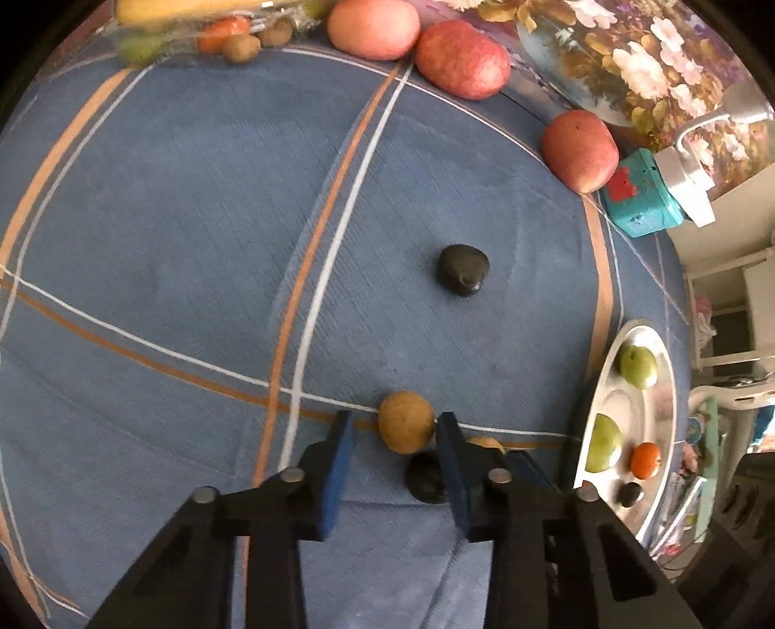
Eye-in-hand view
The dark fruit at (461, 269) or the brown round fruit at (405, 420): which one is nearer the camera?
brown round fruit
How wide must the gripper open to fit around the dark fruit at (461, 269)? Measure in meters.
0.024
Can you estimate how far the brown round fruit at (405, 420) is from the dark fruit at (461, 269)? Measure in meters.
0.074
